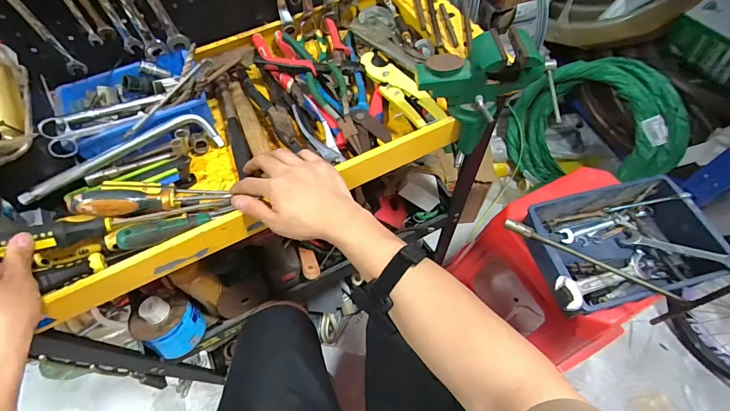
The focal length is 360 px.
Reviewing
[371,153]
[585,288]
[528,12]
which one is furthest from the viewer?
[528,12]

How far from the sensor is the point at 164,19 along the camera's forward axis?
539mm

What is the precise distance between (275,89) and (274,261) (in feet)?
1.04

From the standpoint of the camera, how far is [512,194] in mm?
1395

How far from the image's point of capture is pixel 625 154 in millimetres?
1200

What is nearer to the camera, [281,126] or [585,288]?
[281,126]

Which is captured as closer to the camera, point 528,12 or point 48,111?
point 48,111

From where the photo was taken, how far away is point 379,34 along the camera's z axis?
619mm

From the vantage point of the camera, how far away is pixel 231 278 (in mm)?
686

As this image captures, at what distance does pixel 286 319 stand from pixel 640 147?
1.19m

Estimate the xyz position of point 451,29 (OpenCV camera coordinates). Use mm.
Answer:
(143, -290, 601)

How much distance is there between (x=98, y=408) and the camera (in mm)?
1016

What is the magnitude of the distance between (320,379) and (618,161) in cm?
122.3

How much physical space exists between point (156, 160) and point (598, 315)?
0.78 m

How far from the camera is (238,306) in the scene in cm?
70.9

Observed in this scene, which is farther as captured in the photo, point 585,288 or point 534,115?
point 534,115

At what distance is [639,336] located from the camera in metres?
1.12

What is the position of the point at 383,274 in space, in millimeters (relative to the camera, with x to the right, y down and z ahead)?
(19, 72, 379)

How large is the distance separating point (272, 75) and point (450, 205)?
44.7 cm

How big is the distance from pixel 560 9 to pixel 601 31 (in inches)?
5.60

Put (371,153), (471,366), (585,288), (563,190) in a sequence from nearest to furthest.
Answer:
(471,366) < (371,153) < (585,288) < (563,190)

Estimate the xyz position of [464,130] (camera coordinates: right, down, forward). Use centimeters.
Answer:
(14.2, -10.7, 51.9)

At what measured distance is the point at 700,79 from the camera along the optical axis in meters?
1.10
